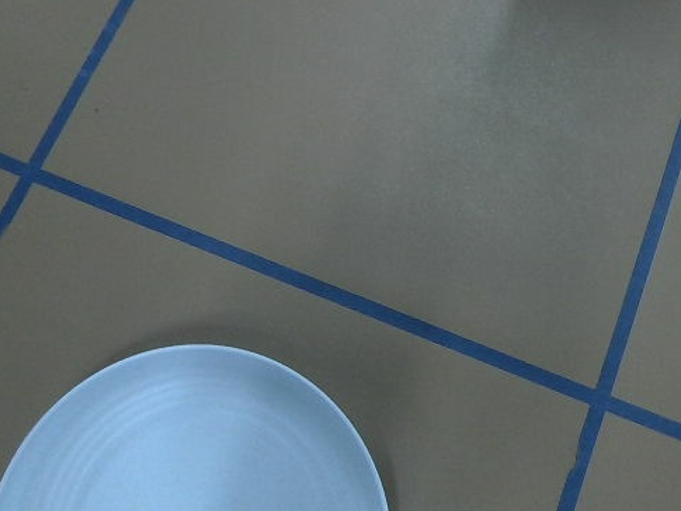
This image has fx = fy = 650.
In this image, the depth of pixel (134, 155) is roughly 0.450 m.
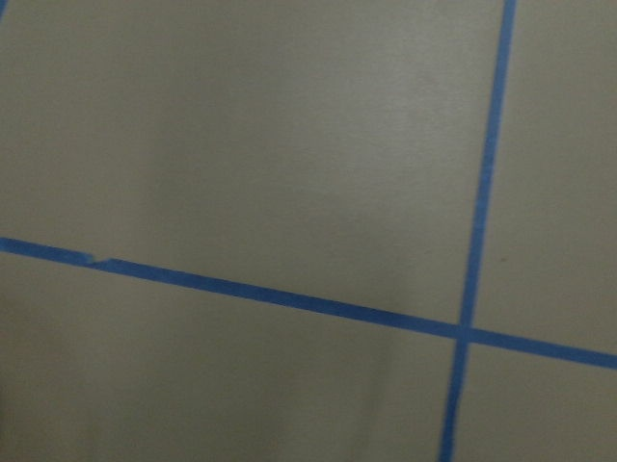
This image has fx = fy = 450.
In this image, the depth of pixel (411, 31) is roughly 0.355 m.
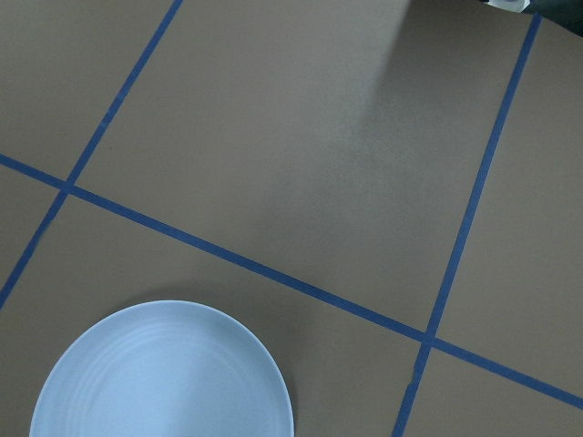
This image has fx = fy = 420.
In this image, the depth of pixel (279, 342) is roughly 0.415 m.
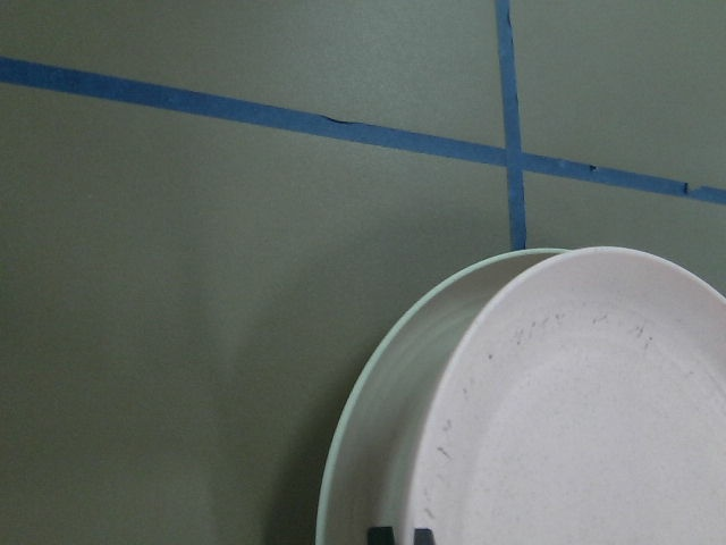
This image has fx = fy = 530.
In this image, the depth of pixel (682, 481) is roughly 0.232 m.
